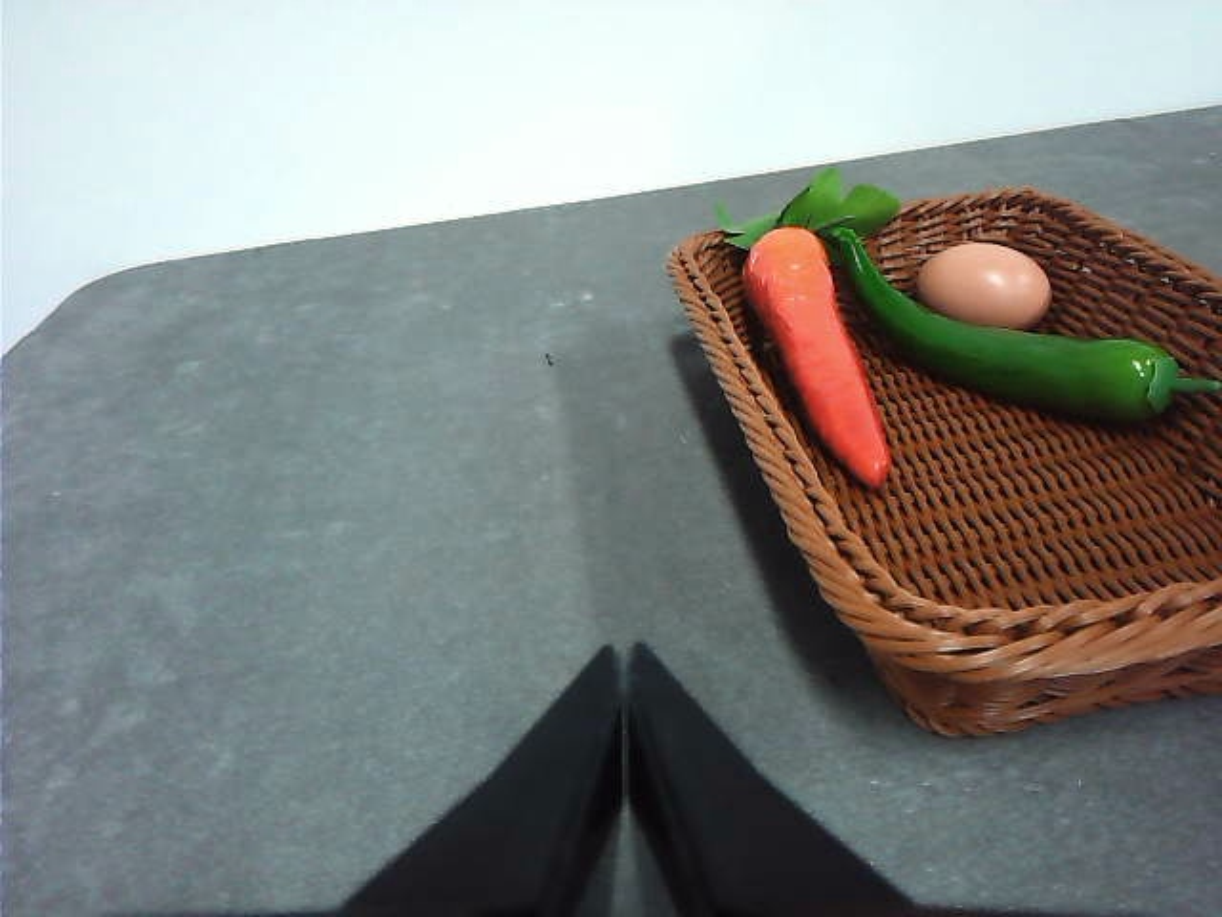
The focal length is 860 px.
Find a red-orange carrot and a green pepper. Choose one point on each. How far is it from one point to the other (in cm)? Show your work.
Red-orange carrot: at (820, 346), depth: about 35.5 cm
Green pepper: at (1001, 358), depth: about 35.9 cm
Difference in the image plane: about 7.5 cm
Depth difference = 35.9 - 35.5 = 0.4 cm
Distance = sqrt(difference in the image plane^2 + depth difference^2) = sqrt(7.5^2 + 0.4^2) = 7.5 cm
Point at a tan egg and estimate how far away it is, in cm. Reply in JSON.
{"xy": [982, 283], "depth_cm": 39.4}
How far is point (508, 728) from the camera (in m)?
0.27
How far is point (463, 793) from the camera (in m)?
0.25
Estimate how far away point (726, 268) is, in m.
0.43
